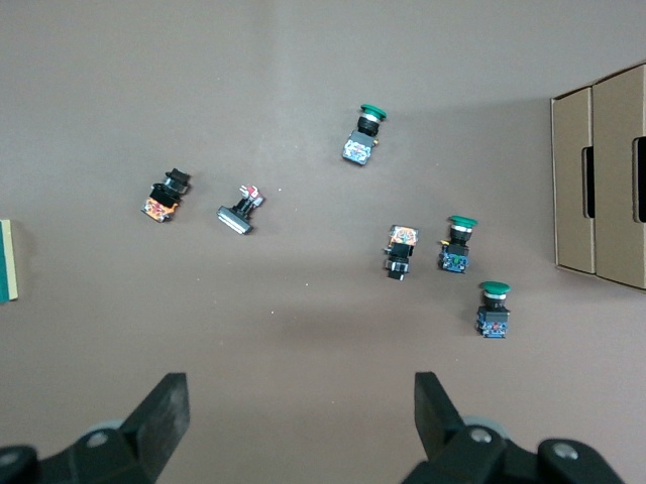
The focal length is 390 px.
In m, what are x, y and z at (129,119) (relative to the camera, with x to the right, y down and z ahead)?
(-0.282, -0.179, 0.558)

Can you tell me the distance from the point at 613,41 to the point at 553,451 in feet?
2.142

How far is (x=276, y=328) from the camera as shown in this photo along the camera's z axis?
1.936 ft

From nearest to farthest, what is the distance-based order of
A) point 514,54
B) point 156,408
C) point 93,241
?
point 156,408 < point 514,54 < point 93,241

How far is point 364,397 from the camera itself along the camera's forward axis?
1.971ft

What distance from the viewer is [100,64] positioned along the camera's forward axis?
550 millimetres

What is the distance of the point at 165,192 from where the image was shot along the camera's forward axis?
0.544 m

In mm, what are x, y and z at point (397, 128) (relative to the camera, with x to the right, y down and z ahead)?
(102, -164, 556)

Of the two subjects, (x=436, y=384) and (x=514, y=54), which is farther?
(x=514, y=54)

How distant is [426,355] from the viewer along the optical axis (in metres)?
0.592

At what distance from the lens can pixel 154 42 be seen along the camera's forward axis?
54.6 cm

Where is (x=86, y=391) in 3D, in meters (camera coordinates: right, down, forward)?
(-0.374, 0.232, 0.605)

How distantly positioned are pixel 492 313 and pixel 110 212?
576 millimetres

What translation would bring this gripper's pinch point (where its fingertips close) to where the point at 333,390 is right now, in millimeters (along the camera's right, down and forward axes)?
(23, 167, 436)

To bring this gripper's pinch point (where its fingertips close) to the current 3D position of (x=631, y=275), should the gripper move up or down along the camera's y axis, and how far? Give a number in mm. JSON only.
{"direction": "up", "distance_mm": 24}

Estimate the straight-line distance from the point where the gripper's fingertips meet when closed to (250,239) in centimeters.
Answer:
42.9

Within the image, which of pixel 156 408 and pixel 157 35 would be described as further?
pixel 157 35

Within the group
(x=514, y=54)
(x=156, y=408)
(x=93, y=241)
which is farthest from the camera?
(x=93, y=241)

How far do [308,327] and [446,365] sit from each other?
21.9 cm

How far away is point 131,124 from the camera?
55.9 centimetres

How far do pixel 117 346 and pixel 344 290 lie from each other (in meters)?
0.359

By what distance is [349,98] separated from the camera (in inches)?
21.74

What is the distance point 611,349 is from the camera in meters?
0.589

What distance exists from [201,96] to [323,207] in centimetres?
23.5

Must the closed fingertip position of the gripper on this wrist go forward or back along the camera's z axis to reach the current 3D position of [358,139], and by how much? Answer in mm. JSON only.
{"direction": "forward", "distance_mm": 371}

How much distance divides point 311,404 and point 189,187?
0.378 meters

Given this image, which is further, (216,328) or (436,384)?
(216,328)
